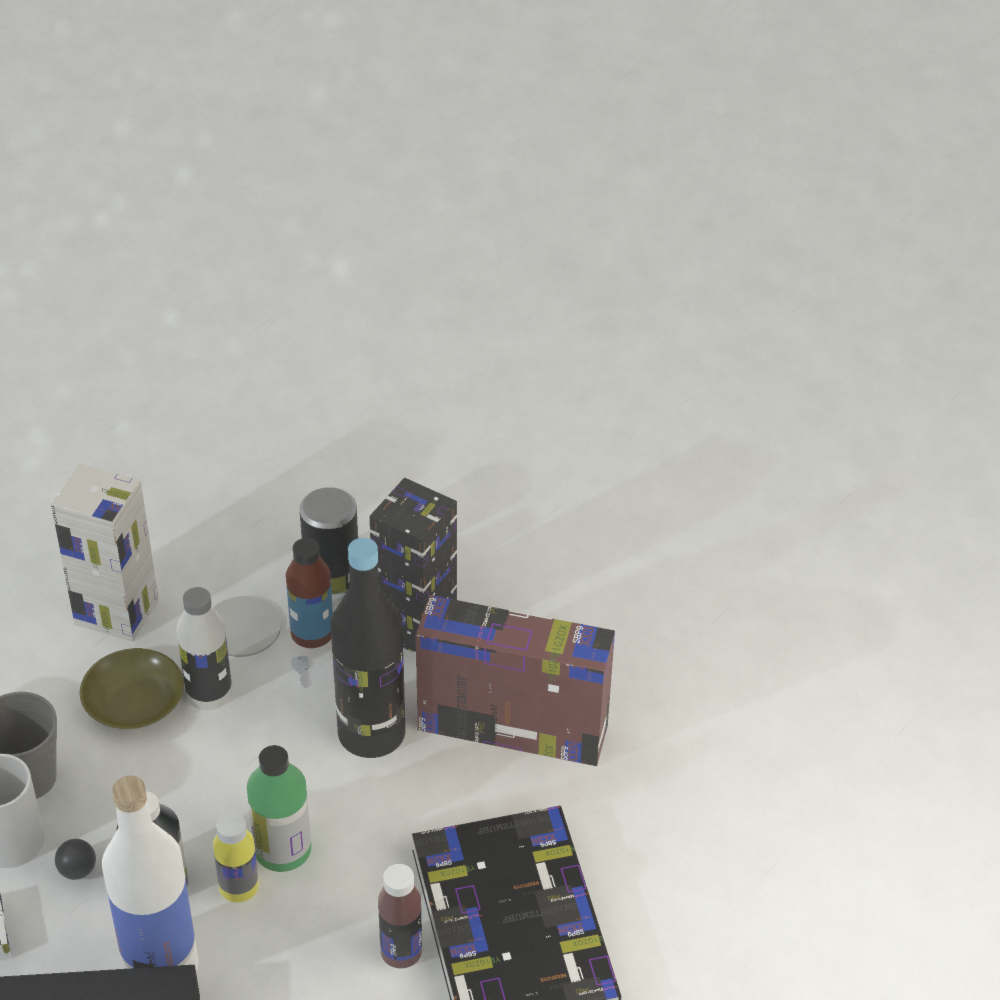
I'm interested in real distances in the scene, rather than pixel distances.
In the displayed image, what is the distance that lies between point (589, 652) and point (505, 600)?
28.8cm

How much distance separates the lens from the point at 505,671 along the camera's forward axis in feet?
7.628

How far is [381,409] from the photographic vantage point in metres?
2.797

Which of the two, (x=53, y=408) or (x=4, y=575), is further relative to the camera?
(x=53, y=408)

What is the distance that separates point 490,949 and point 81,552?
2.126 ft

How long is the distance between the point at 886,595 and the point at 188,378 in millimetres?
939

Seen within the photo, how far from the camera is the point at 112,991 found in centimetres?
213.4

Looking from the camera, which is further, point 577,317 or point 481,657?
point 577,317

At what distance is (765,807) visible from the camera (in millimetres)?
2370

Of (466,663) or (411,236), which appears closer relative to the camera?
(466,663)

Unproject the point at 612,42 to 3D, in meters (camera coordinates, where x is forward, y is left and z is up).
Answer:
(3.373, -0.174, 0.709)

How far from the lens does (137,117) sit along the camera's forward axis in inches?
126.91

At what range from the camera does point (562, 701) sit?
233.8cm

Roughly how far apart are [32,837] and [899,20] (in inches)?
76.45

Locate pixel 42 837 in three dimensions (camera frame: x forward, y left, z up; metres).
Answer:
(2.318, 0.487, -0.359)

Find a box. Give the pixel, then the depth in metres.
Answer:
(513,679), 2.331 metres

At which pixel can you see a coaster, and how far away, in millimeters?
(249, 625), 2536 millimeters

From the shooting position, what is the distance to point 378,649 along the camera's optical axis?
89.74 inches

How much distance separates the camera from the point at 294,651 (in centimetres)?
251.5
